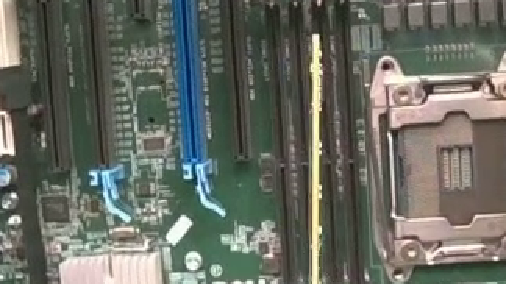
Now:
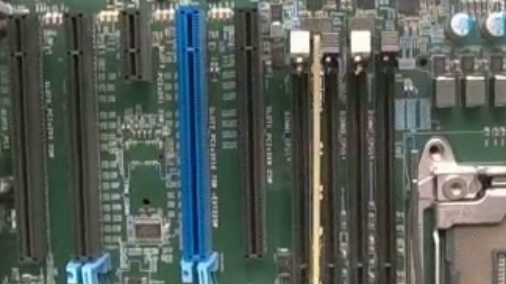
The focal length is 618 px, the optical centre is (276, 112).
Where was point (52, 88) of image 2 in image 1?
[70, 30]
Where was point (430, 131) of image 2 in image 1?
[381, 51]
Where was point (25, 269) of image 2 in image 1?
[54, 179]
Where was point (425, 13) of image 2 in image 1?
out of view
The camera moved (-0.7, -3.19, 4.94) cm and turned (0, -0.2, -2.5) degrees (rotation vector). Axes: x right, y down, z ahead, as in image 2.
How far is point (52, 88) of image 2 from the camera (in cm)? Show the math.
In image 1: (70, 30)
Lens distortion: small
Without the rotation = (70, 30) rotated by (0, 0.2, 2.5) degrees = (76, 21)
Disparity in y = 21 − 88 = -67 px
Pixels from centre = 21 − 112 = -91 px
Depth = (focal length × move down − pixels from centre × move ahead) / disparity = (618 × (-3.19) − (-91) × 4.94) / (-67) = (-1971.42 − (-449.54)) / (-67) = -1521.88 / (-67) = 22.7 cm
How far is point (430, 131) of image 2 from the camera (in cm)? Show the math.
In image 1: (381, 51)
Lens distortion: small
Without the rotation = (381, 51) rotated by (0, 0.2, 2.5) degrees = (386, 56)
Disparity in y = 56 − 131 = -75 px
Pixels from centre = 56 − 112 = -56 px
Depth = (focal length × move down − pixels from centre × move ahead) / disparity = (618 × (-3.19) − (-56) × 4.94) / (-75) = (-1971.42 − (-276.64)) / (-75) = -1694.78 / (-75) = 22.6 cm
